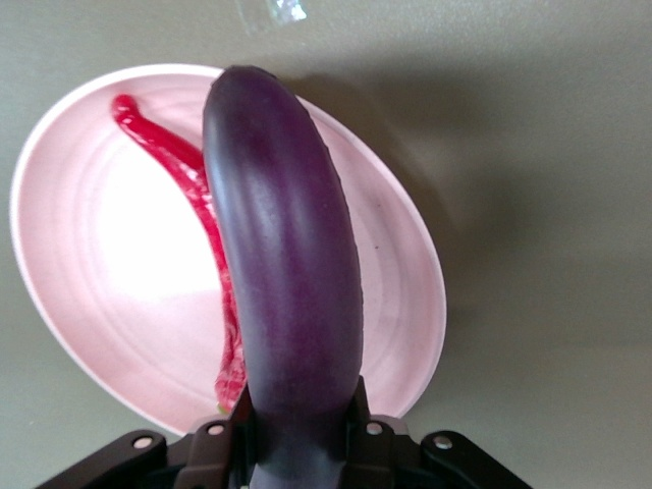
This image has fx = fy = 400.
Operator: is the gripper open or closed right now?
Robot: it's partly open, with its jaws closed around the eggplant.
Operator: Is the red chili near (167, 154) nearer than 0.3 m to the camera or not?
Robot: yes
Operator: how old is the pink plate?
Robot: i can't tell the plate's age from a photo.
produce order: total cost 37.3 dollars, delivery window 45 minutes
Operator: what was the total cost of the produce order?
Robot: 37.3 dollars
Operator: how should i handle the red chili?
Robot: gently, and don't touch your eyes after
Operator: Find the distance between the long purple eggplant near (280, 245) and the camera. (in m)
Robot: 0.098 m or so.
